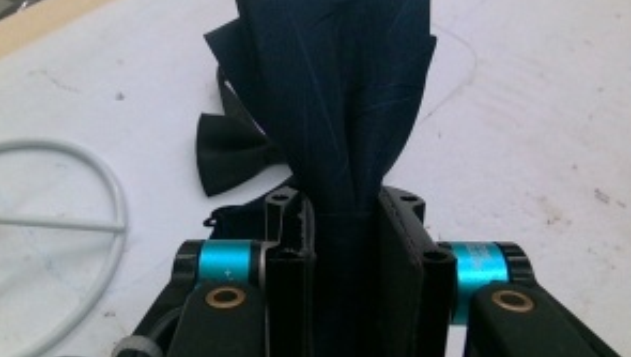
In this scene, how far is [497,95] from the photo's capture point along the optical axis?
11.60 inches

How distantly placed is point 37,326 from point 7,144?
120 mm

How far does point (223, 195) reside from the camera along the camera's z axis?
0.249m

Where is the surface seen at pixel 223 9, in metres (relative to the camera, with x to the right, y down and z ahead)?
(-0.068, -0.124, 0.345)

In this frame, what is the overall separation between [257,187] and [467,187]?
113 mm

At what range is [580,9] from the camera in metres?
0.345

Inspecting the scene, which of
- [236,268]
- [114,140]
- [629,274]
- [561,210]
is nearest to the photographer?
[236,268]

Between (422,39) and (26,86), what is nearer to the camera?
(422,39)

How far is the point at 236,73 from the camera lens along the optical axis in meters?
0.080

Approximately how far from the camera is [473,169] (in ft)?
0.856

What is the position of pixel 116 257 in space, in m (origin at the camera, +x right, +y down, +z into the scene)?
(-0.099, 0.039, 0.224)

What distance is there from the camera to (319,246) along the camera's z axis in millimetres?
83

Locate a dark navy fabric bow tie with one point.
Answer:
[334,86]

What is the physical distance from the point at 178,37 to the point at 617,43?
299 mm

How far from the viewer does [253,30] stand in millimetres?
77

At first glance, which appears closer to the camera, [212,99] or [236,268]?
[236,268]

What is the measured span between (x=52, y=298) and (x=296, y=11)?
0.201 m

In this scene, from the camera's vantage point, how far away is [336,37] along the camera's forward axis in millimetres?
82
